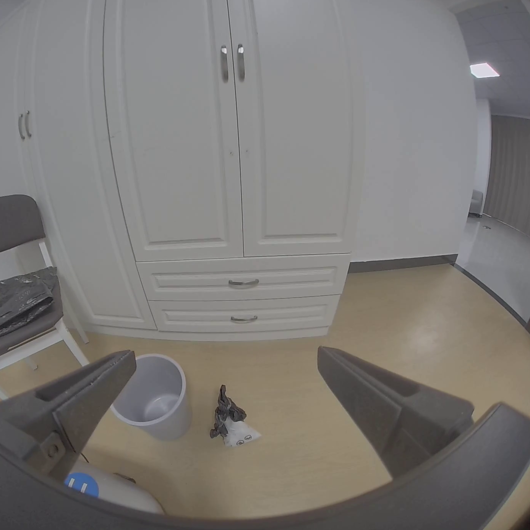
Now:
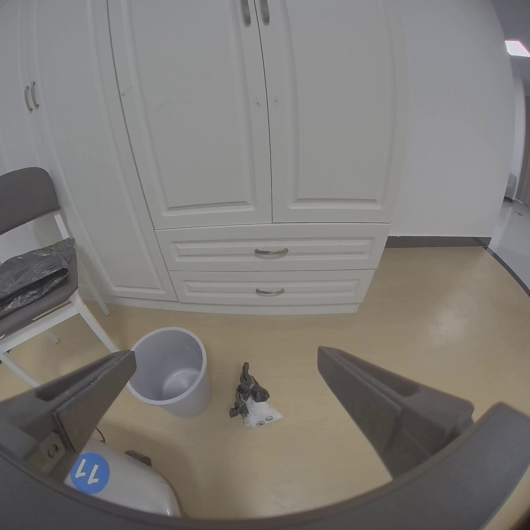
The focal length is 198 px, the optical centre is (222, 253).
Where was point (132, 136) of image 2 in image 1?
[118, 176]
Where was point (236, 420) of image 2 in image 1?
[216, 440]
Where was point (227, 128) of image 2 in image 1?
[204, 174]
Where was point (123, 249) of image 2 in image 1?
[105, 279]
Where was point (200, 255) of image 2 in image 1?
[178, 286]
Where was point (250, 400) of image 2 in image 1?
[228, 420]
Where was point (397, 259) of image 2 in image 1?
[363, 283]
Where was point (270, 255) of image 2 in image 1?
[243, 285]
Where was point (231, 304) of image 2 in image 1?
[208, 332]
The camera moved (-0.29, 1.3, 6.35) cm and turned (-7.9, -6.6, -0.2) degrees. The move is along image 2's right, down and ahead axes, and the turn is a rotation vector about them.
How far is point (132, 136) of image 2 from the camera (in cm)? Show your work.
In image 1: (118, 176)
Lens distortion: too large to triangulate
Estimated depth ≈ 50.1 cm
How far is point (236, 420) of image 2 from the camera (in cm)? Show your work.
In image 1: (216, 440)
Lens distortion: too large to triangulate
Estimated depth ≈ 50.6 cm
